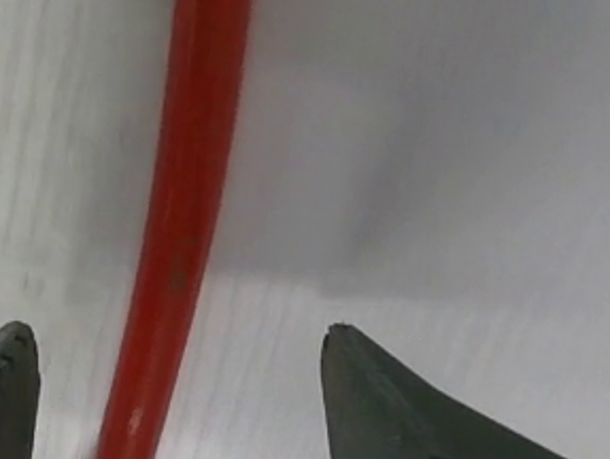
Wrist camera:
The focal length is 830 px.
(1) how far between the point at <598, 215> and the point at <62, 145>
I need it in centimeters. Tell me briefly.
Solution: About 10.0 cm apart.
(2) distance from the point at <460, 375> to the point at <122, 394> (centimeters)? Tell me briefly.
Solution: About 7.0 cm.
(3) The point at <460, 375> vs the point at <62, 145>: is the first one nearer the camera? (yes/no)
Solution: No.
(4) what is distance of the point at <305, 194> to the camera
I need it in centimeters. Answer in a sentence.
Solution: It's about 15.7 cm away.
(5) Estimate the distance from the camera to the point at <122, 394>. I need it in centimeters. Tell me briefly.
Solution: Roughly 17.1 cm from the viewpoint.
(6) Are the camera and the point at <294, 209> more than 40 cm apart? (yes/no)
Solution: No.
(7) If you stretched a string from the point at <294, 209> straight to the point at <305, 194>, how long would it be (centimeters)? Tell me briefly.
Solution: Somewhere around 0.4 cm.
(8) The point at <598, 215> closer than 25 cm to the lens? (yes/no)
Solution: Yes.
